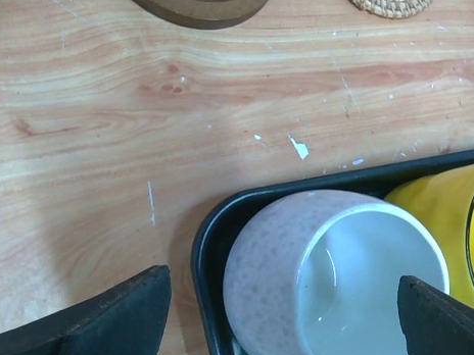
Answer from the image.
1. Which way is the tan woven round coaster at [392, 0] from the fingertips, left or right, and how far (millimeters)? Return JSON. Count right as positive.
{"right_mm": 70}
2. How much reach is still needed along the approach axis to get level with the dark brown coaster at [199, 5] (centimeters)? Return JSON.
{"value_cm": 14.4}
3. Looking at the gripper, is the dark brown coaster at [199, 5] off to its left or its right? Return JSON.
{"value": "left"}
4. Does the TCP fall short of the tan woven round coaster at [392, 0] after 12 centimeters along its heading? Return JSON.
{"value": true}
